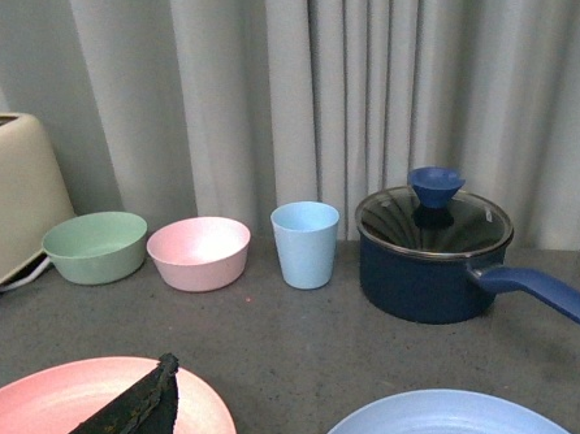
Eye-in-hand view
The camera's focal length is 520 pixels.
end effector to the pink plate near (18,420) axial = 21 cm
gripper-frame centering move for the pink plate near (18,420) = 27 cm left, 24 cm down
